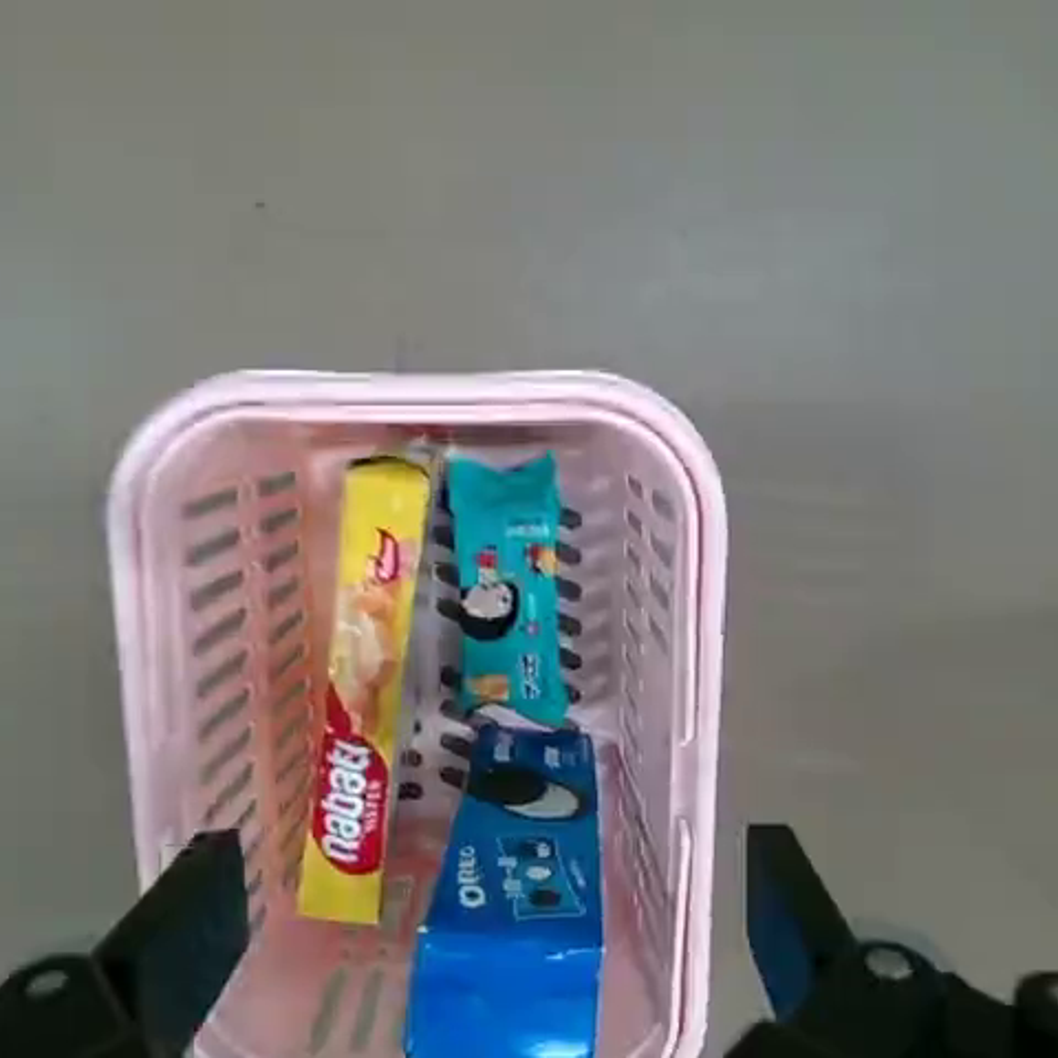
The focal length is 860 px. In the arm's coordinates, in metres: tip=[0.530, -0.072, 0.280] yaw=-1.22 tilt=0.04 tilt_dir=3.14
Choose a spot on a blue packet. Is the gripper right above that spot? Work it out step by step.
Blue packet: at (510, 887)
Spot straight below the gripper: (540, 571)
Gap right in the image ≈ -0.008 m
Gap up in the image ≈ -0.093 m
Image right, in the arm's axes = (cos(yaw), sin(yaw)) = (cos(-1.22), sin(-1.22)) = (0.344, -0.939)
Image up, in the arm's axes = (-sin(yaw), cos(yaw)) = (0.939, 0.344)
Move = gap right · image right + gap up · image up = -0.008 · (0.344, -0.939) + (-0.093) · (0.939, 0.344) = (-0.090, -0.024) m
New position = tip + move = (0.530, -0.072) + (-0.090, -0.024) = (0.440, -0.096) m
Length of the move = √((-0.090)² + (-0.024)²) = 0.093 m
Lined up (within 0.02 m)? 0.093 ≥ 0.02, so no
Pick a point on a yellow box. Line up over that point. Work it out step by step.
Yellow box: at (364, 717)
Spot straight below the gripper: (540, 571)
Gap right in the image ≈ -0.070 m
Gap up in the image ≈ -0.048 m
Image right, in the arm's axes = (cos(yaw), sin(yaw)) = (cos(-1.22), sin(-1.22)) = (0.344, -0.939)
Image up, in the arm's axes = (-sin(yaw), cos(yaw)) = (0.939, 0.344)
Move = gap right · image right + gap up · image up = -0.070 · (0.344, -0.939) + (-0.048) · (0.939, 0.344) = (-0.069, 0.049) m
New position = tip + move = (0.530, -0.072) + (-0.069, 0.049) = (0.461, -0.023) m
Length of the move = √((-0.069)² + 0.049²) = 0.085 m
Lined up already (within 0.02 m)? 0.085 ≥ 0.02, so no
